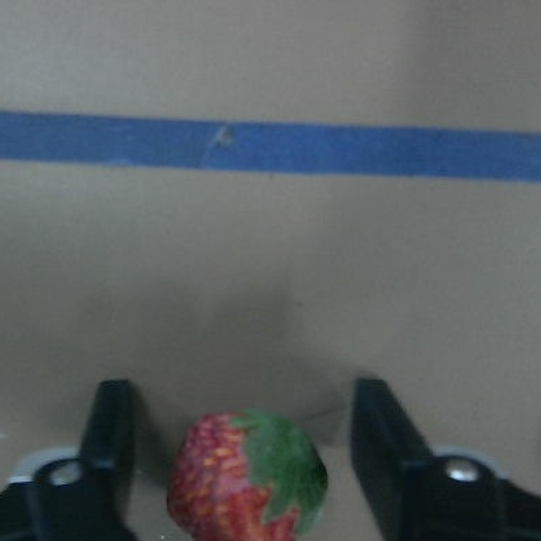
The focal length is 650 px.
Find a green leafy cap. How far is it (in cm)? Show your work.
Location: (286, 464)
Endpoints: (266, 412), (307, 531)
Apparent span = sqrt((307 - 266)^2 + (531 - 412)^2) = 126 px
Real span: about 2.5 cm
Distance from the camera = focal length * real span / apparent span = 650 * 2.5 / 126 = 12.9 cm
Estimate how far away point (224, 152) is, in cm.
12.9
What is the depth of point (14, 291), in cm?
14.1
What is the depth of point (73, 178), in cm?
13.2
